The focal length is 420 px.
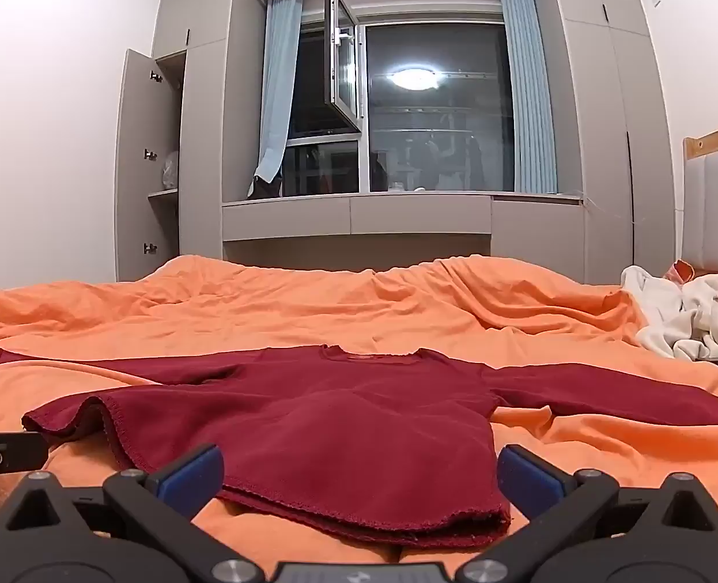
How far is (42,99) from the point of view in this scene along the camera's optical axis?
147.0 cm

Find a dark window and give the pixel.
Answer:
[431, 112]

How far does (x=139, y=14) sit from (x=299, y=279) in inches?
87.33

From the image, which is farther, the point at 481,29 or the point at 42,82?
the point at 481,29

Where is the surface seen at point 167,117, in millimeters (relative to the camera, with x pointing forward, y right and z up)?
(2434, -1236, 1170)

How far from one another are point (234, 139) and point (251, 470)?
240.4 cm

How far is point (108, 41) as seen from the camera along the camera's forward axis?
1824mm

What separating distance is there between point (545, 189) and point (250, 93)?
1.893m

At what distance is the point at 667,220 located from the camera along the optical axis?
1.771 meters

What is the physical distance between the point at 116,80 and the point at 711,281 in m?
2.763

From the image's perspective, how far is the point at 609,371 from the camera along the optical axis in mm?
482

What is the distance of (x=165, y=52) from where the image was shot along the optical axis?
2.209 m

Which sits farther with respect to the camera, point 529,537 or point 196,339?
point 196,339

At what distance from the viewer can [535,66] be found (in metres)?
2.259

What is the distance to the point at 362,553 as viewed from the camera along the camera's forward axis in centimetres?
16.6

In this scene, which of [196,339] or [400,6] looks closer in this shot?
[196,339]

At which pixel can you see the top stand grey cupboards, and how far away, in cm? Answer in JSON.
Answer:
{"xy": [587, 147], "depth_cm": 183.9}

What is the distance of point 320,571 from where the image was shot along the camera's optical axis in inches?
2.02

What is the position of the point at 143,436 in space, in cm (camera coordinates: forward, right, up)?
(24.7, -14.5, -9.3)
